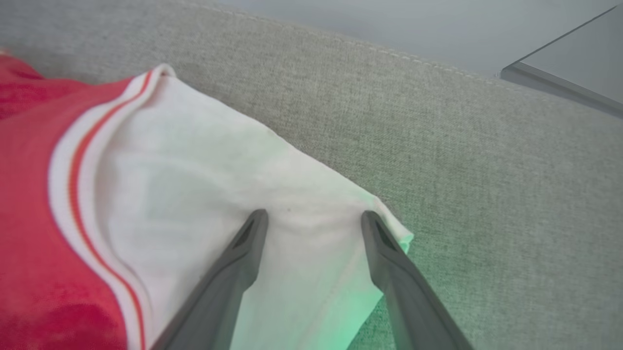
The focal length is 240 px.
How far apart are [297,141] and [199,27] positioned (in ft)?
0.306

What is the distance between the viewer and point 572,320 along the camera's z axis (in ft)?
0.431

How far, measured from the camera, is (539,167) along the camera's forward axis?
141mm

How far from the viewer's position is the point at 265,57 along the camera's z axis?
5.51 inches

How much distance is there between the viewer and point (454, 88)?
0.149 metres

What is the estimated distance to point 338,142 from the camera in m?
0.132

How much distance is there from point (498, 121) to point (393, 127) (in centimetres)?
7.0

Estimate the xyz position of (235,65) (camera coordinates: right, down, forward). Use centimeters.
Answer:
(-4.2, -6.2, 13.7)

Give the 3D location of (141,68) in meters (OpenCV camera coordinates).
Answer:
(-0.093, -0.059, 0.131)

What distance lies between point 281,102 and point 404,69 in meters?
0.080

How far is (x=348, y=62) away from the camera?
145mm

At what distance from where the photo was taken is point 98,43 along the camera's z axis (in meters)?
0.134

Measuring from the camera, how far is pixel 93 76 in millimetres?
128

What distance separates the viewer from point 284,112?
0.437 feet

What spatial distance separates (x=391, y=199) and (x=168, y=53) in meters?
0.148

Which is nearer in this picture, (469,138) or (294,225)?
(294,225)

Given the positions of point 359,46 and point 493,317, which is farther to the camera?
point 359,46

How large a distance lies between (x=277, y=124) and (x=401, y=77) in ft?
0.269

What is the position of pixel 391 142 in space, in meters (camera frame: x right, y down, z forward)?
(0.045, -0.018, 0.136)

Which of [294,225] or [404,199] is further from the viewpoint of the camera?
[404,199]
